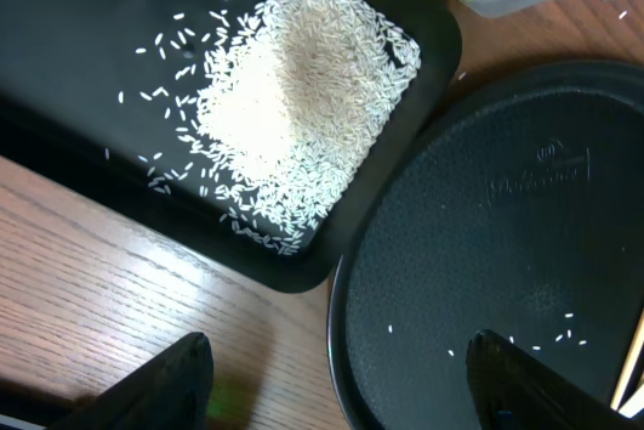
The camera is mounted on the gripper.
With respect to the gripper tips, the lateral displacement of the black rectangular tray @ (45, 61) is 165 millimeters left.
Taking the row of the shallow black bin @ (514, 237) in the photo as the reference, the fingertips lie below it.
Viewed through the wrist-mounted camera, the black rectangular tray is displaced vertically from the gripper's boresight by 52 millimeters up.
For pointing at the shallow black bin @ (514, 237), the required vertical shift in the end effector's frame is down.
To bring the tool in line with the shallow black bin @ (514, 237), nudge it right.
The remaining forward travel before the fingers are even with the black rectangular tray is 162 millimeters.
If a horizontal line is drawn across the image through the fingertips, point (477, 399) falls below it.
